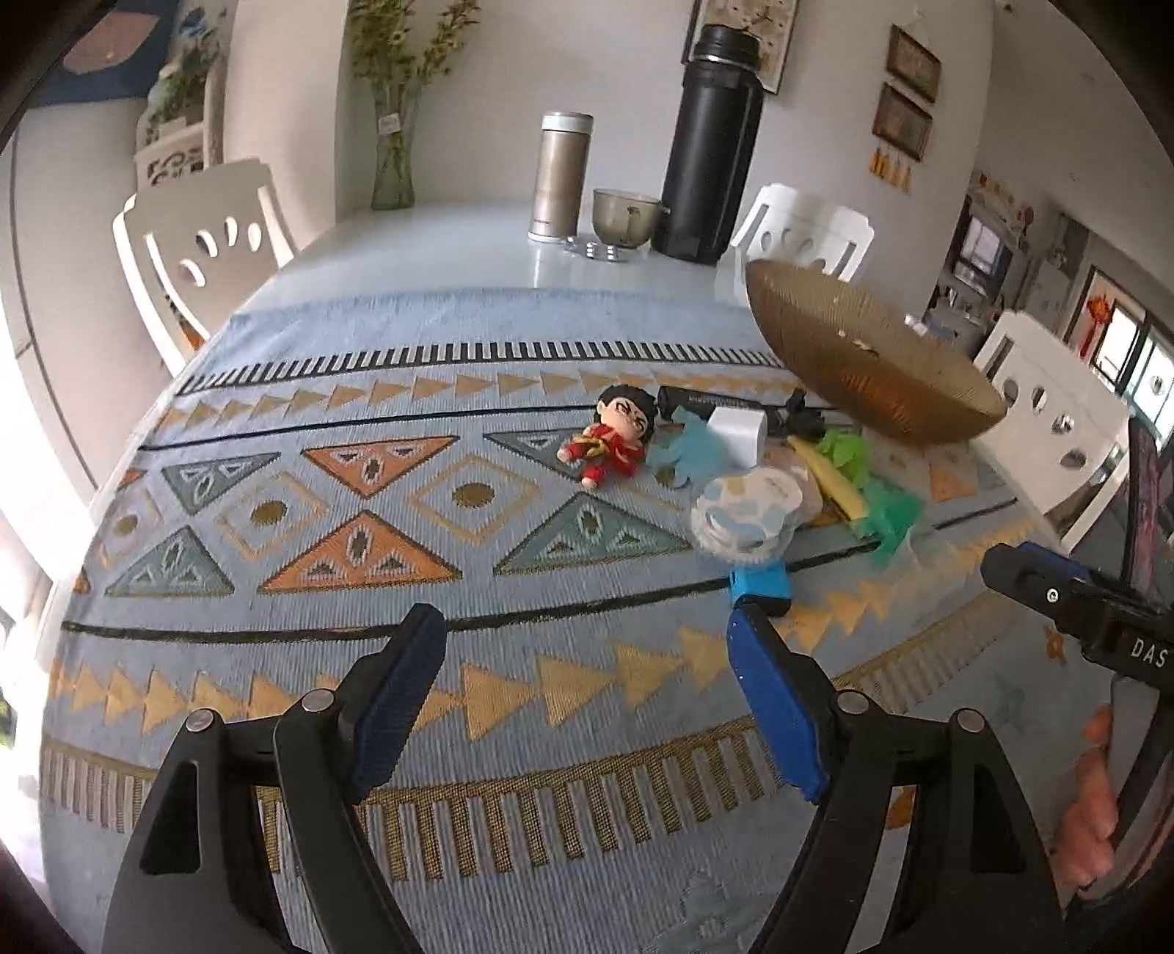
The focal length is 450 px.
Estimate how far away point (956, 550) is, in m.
0.22
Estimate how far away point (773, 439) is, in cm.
26.7
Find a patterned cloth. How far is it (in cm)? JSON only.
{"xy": [585, 789], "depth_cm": 11.5}
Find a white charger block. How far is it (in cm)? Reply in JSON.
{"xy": [739, 428], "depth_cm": 21.4}
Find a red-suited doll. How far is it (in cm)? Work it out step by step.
Position in the image: (617, 439)
Edges: (594, 423), (643, 459)
Size in the image = sqrt((643 - 594)**2 + (459 - 423)**2) = 61 px
True size ~ 3.0 cm
Distance = focal length * true size / size in the image = 450 * 3.0 / 61 = 22.1 cm
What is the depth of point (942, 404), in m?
0.21
